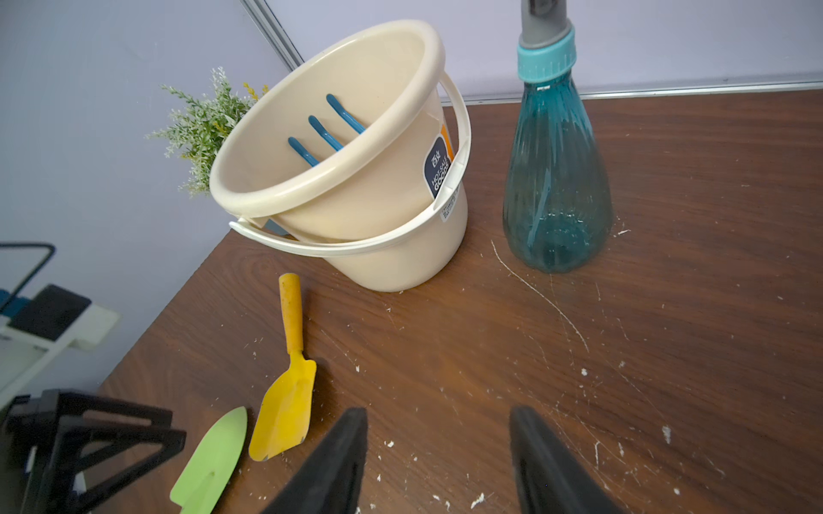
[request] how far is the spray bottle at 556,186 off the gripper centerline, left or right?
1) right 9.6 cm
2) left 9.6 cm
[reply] 1
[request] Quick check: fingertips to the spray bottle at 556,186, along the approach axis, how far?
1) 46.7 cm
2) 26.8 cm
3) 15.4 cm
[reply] 3
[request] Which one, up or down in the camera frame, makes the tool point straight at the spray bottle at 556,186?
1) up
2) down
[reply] 1
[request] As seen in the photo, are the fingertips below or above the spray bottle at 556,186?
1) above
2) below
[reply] 2
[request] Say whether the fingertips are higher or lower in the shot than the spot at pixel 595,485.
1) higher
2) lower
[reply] 1
